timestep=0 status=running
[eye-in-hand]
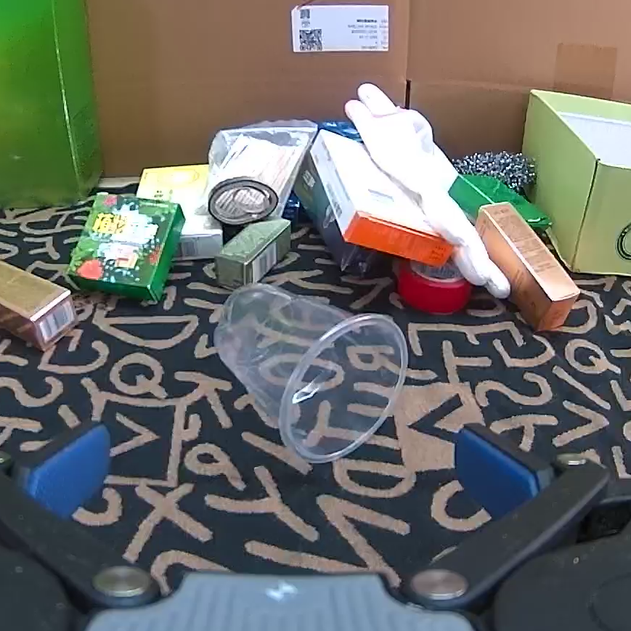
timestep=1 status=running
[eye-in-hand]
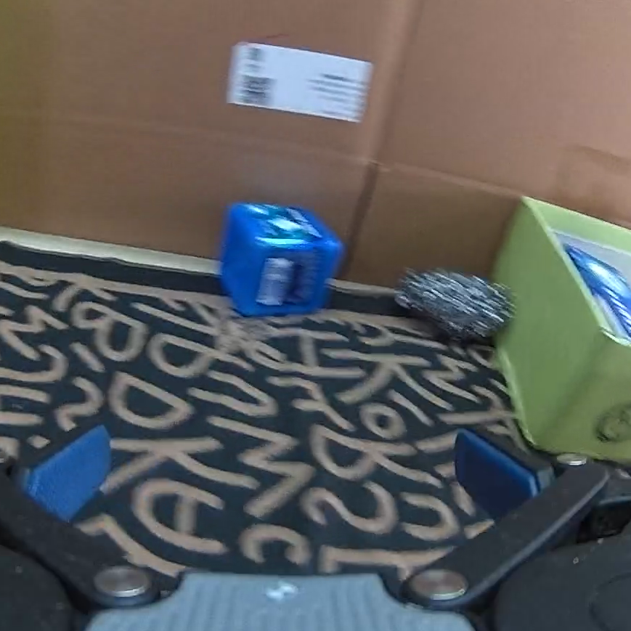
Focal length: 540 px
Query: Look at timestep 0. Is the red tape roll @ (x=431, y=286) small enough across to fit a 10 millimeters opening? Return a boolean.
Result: False
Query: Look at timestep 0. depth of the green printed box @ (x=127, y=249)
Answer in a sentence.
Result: The green printed box @ (x=127, y=249) sits about 327 millimeters away.
